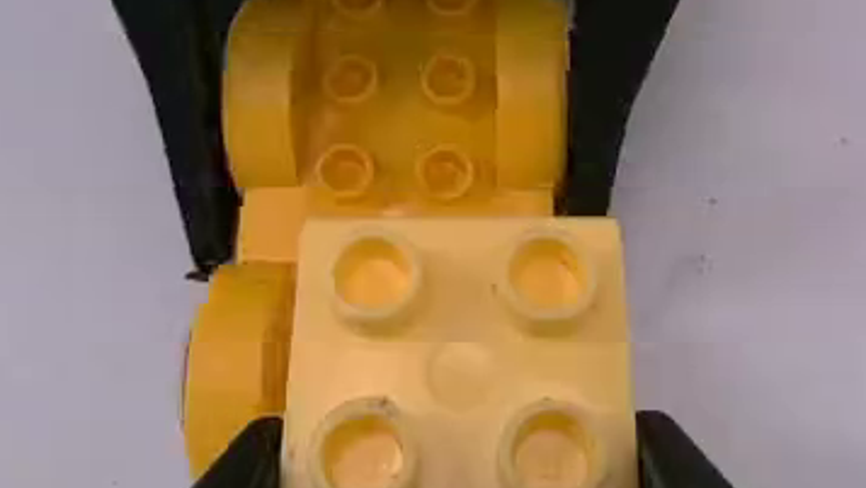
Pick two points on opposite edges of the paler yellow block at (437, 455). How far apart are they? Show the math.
Actual size ≈ 3.1 cm
Edge pixels: (285, 455), (634, 455)
Size in pixels = 634 - 285 = 349 px
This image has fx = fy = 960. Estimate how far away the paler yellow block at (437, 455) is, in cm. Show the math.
Depth = focal length × actual size / size in pixels = 960 × 3.1 / 349 = 8.5 cm
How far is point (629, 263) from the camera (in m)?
0.17
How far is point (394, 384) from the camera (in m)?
0.09
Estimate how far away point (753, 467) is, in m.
0.16
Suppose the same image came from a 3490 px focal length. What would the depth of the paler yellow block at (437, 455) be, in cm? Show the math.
Depth = focal length × actual size / size in pixels = 3490 × 3.1 / 349 = 31.0 cm
